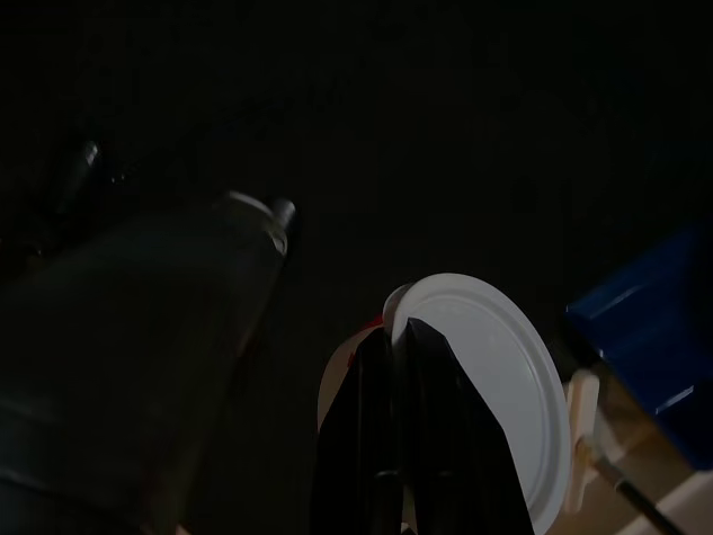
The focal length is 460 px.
Question: How far back from the lens is the spot at [538, 436]? Give it in cm. A rough figure will do. Number only.
Answer: 13

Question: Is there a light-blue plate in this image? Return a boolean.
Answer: False

Question: Find the distance between the white-lidded container and the camera. Give it in cm. A rough figure will do. Number only. Write "none" for anything that's not in the picture.
Answer: 13

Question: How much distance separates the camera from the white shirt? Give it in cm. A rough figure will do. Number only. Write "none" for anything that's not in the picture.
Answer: none

